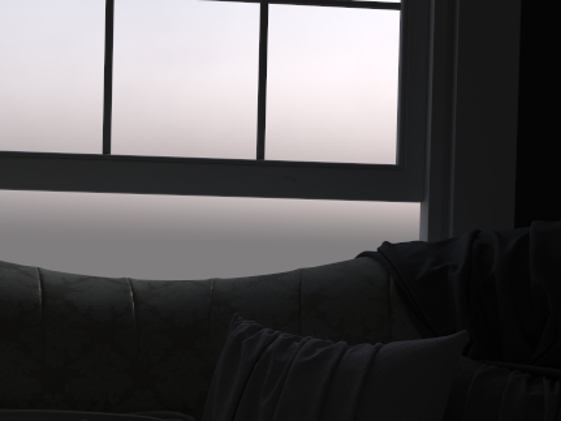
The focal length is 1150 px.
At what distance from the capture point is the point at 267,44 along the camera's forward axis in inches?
129

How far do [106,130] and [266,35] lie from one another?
20.5 inches

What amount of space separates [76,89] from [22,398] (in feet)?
3.40

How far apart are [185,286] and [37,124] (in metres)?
0.77

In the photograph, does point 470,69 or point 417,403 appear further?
point 470,69

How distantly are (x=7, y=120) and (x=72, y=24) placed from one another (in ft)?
1.05

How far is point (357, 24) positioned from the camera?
3301mm

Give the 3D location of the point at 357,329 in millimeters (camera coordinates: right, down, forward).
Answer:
(174, 268, 2597)

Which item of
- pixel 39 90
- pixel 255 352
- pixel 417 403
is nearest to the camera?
pixel 417 403

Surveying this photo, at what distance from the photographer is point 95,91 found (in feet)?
10.5

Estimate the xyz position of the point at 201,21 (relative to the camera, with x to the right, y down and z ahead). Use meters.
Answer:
(-0.22, -0.52, 3.25)

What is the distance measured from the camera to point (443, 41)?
3.25m

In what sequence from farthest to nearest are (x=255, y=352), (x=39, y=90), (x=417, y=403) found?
(x=39, y=90)
(x=255, y=352)
(x=417, y=403)

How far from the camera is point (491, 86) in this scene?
3229mm

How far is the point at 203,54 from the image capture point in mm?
3249

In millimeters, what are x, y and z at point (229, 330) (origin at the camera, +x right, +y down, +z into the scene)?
(-111, 261, 2507)

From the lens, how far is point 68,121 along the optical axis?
10.5 feet

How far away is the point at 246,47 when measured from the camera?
10.7ft

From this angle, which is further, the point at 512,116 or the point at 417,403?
the point at 512,116

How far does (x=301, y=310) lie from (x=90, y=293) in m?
0.49

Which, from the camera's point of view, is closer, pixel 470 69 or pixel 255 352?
pixel 255 352

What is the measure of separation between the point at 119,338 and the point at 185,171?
0.76 m

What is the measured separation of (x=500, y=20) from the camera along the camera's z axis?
3.24 meters
